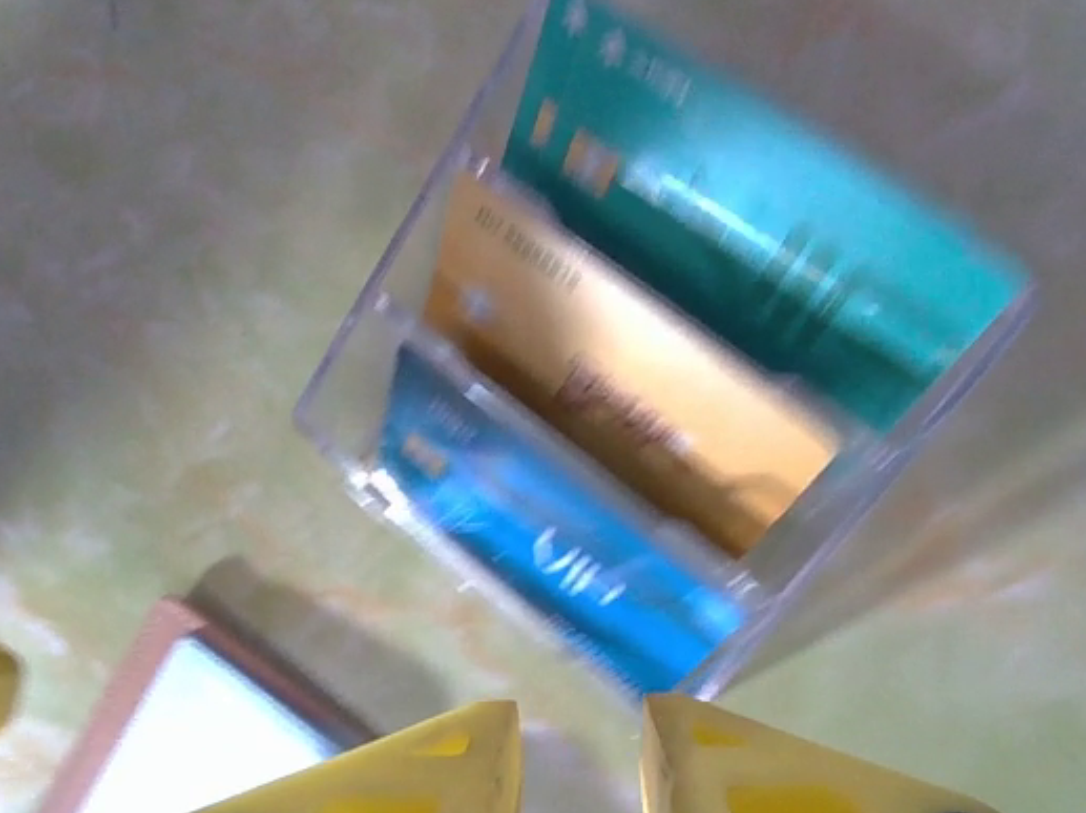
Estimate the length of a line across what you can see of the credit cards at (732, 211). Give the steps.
True span ≈ 9.4 cm
Endpoints: (528, 79), (958, 358)
Apparent span = √((958 − 528)² + (358 − 79)²) = 513 px
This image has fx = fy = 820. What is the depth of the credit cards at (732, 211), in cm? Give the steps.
Depth = focal length × true span / apparent span = 820 × 9.4 / 513 = 15.0 cm
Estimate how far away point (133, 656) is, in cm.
23.2
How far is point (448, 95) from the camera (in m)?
0.220
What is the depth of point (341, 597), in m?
0.219
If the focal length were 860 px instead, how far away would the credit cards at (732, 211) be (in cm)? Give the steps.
Depth = focal length × true span / apparent span = 860 × 9.4 / 513 = 15.8 cm
